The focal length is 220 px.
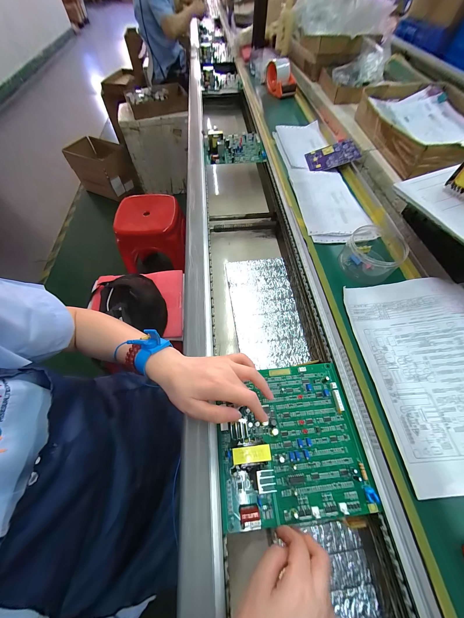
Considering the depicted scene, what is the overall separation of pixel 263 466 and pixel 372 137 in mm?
834

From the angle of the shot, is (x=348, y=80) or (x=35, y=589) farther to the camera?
(x=348, y=80)

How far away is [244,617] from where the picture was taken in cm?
17.9

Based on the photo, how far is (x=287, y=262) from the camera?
0.561m

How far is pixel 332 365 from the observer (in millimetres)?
342

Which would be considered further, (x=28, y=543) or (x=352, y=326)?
(x=352, y=326)

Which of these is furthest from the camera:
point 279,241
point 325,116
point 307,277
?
point 325,116

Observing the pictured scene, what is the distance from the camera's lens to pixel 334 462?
0.279m

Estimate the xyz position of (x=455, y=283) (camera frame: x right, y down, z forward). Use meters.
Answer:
(0.386, -0.045, 0.375)

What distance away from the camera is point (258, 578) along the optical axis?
0.645ft

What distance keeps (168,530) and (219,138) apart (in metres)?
0.916

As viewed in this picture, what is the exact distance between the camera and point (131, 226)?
0.968 metres

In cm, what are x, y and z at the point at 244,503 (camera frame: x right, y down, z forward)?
(1.5, 23.4, 26.0)

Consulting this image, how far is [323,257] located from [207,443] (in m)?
0.389

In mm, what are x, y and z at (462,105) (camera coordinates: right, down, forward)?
(612, -540, 573)

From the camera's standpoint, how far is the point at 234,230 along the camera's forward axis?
610mm

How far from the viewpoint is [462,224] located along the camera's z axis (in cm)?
31.4

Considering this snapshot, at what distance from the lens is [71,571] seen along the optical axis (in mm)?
204

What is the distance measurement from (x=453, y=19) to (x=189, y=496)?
9.910 feet

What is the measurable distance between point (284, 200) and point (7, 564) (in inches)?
25.91

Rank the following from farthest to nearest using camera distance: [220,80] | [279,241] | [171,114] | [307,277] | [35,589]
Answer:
1. [171,114]
2. [220,80]
3. [279,241]
4. [307,277]
5. [35,589]

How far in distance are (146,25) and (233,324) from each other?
2680mm
